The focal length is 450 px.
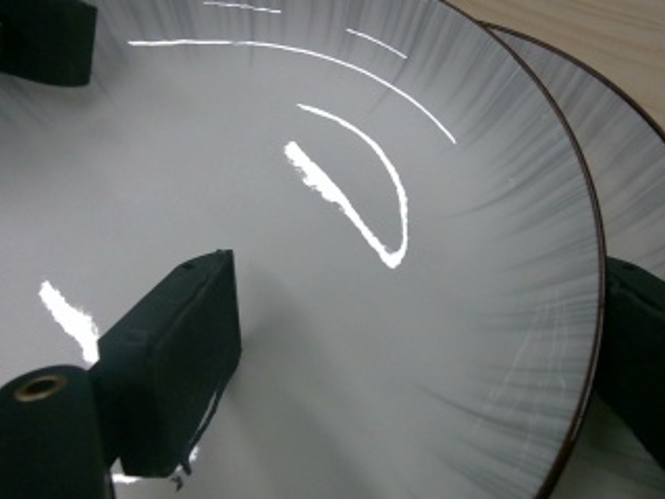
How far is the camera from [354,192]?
0.137 metres

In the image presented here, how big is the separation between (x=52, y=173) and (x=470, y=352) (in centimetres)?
15.5

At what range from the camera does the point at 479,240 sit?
0.108 metres

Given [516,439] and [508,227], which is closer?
[516,439]

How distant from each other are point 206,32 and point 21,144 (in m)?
0.078

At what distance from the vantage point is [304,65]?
0.545 feet

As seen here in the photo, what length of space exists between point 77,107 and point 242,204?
0.078 m

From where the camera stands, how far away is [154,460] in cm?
6.8

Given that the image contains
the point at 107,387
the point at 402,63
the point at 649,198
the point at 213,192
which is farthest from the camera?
the point at 213,192

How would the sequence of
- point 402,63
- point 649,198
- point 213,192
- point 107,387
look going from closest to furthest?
point 107,387, point 649,198, point 402,63, point 213,192

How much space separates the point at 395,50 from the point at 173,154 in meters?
0.087

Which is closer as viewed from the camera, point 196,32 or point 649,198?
point 649,198

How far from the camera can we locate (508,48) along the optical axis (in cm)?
11.8

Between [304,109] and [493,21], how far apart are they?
0.329 ft

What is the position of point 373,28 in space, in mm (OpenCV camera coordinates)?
(13, -69, 139)

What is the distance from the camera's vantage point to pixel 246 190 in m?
0.156

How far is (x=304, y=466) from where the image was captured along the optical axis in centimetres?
11.1

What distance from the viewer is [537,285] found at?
0.091 m

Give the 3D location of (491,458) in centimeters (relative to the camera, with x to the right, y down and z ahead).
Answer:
(2.9, 3.8, 8.0)

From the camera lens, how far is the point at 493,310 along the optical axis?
9.8 centimetres

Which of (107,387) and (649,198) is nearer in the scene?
(107,387)

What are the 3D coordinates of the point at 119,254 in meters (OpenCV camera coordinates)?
(-0.069, 0.002, 0.152)

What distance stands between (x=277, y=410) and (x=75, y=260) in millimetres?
85
